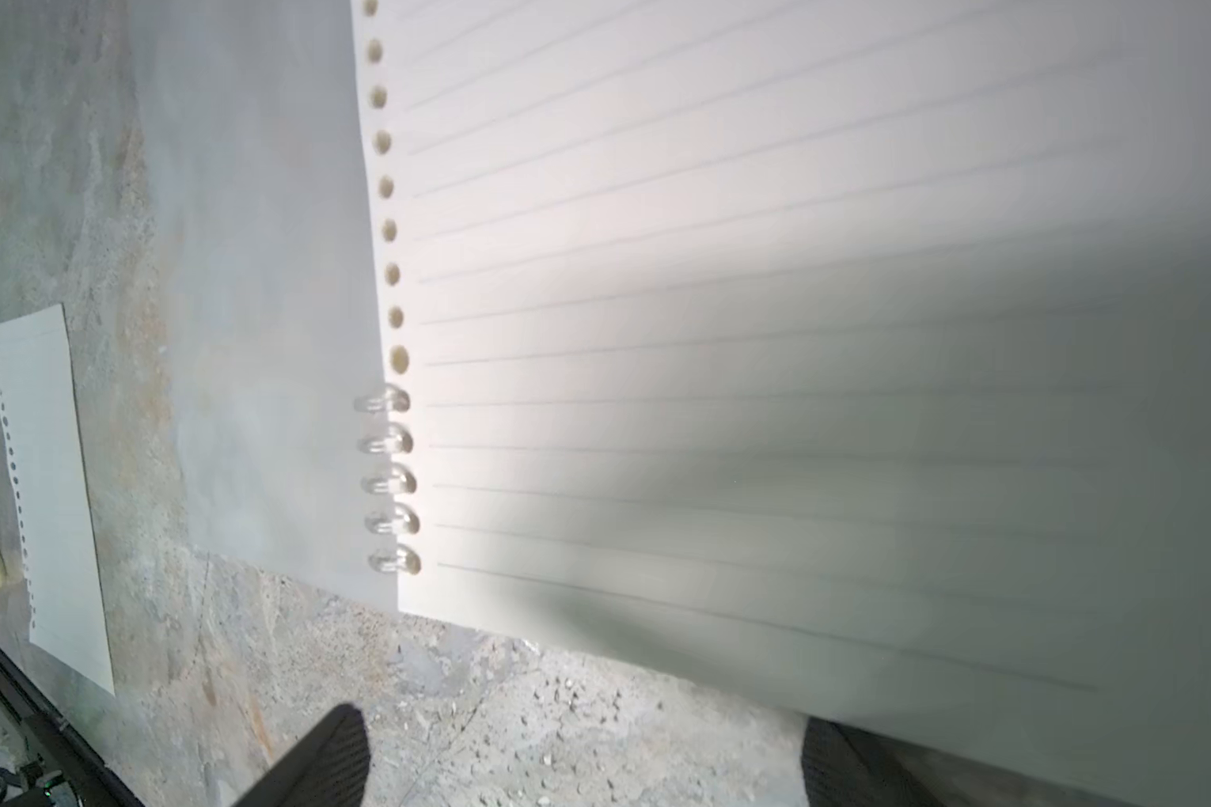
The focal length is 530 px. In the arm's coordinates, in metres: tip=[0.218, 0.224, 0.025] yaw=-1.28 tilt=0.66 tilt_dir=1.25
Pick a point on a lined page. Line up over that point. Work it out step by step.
Lined page: pixel (815, 247)
Going straight down, the gripper lands at: (642, 670)
Error right in the image ~ 0.031 m
Error up in the image ~ 0.080 m
Image right, in the arm's axes = (cos(yaw), sin(yaw)) = (cos(-1.28), sin(-1.28)) = (0.287, -0.958)
Image up, in the arm's axes = (-sin(yaw), cos(yaw)) = (0.958, 0.287)
Move = error right * image right + error up * image up = 0.031 * (0.287, -0.958) + 0.080 * (0.958, 0.287) = (0.086, -0.007) m
New position = tip + move = (0.218, 0.224) + (0.086, -0.007) = (0.304, 0.217) m
Length of the move = sqrt(0.086**2 + (-0.007)**2) = 0.086 m
Already lined up (within 0.02 m)? 0.086 >= 0.02, so no
